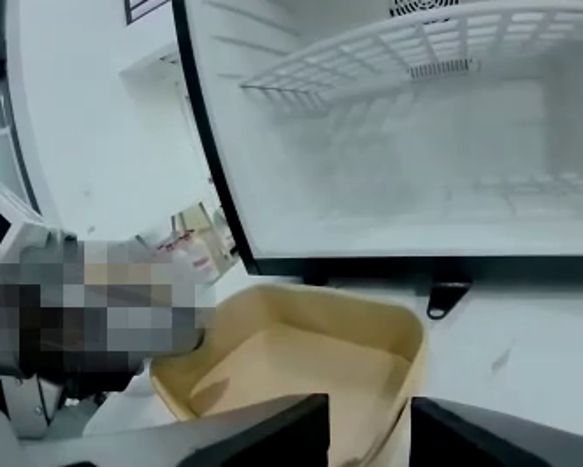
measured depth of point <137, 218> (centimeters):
280.0
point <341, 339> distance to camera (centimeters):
17.5
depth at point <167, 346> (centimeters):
16.1
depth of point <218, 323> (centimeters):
21.0
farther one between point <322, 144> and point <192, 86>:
point <322, 144>
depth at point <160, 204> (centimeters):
315.3
